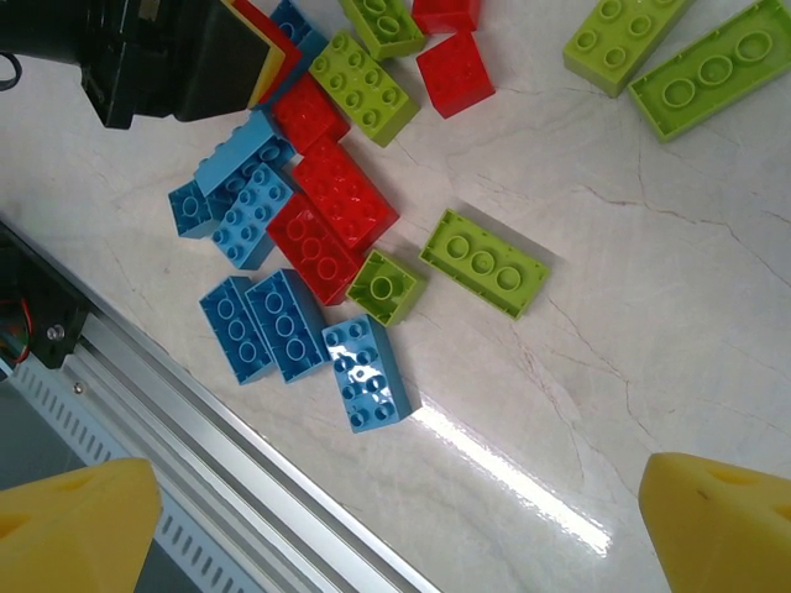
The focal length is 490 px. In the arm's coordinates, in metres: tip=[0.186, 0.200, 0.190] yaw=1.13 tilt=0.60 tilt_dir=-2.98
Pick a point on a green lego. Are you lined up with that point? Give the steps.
Green lego: pixel (745, 52)
Going straight down, the gripper lands at: (517, 369)
Error right in the image: about 0.104 m
Error up in the image: about 0.144 m
Image right, in the arm's axes = (cos(yaw), sin(yaw)) = (cos(1.13), sin(1.13)) = (0.427, 0.904)
Image up, in the arm's axes = (-sin(yaw), cos(yaw)) = (-0.904, 0.427)
Move = error right * image right + error up * image up = 0.104 * (0.427, 0.904) + 0.144 * (-0.904, 0.427) = (-0.086, 0.156) m
New position = tip + move = (0.186, 0.200) + (-0.086, 0.156) = (0.100, 0.356) m
Length of the move = sqrt((-0.086)^2 + 0.156^2) = 0.178 m
Lined up (within 0.02 m)? 0.178 >= 0.02, so no
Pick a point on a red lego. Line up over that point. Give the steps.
Red lego: pixel (451, 67)
Going straight down, the gripper lands at: (517, 369)
Error right in the image: about -0.027 m
Error up in the image: about 0.161 m
Image right, in the arm's axes = (cos(yaw), sin(yaw)) = (cos(1.13), sin(1.13)) = (0.427, 0.904)
Image up, in the arm's axes = (-sin(yaw), cos(yaw)) = (-0.904, 0.427)
Move = error right * image right + error up * image up = -0.027 * (0.427, 0.904) + 0.161 * (-0.904, 0.427) = (-0.157, 0.044) m
New position = tip + move = (0.186, 0.200) + (-0.157, 0.044) = (0.029, 0.244) m
Length of the move = sqrt((-0.157)^2 + 0.044^2) = 0.163 m
Lined up before moving (within 0.02 m)? 0.163 >= 0.02, so no
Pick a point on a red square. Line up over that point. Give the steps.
Red square: pixel (305, 116)
Going straight down, the gripper lands at: (517, 369)
Error right in the image: about -0.119 m
Error up in the image: about 0.151 m
Image right, in the arm's axes = (cos(yaw), sin(yaw)) = (cos(1.13), sin(1.13)) = (0.427, 0.904)
Image up, in the arm's axes = (-sin(yaw), cos(yaw)) = (-0.904, 0.427)
Move = error right * image right + error up * image up = -0.119 * (0.427, 0.904) + 0.151 * (-0.904, 0.427) = (-0.187, -0.043) m
New position = tip + move = (0.186, 0.200) + (-0.187, -0.043) = (-0.001, 0.157) m
Length of the move = sqrt((-0.187)^2 + (-0.043)^2) = 0.192 m
Lined up before moving (within 0.02 m)? 0.192 >= 0.02, so no
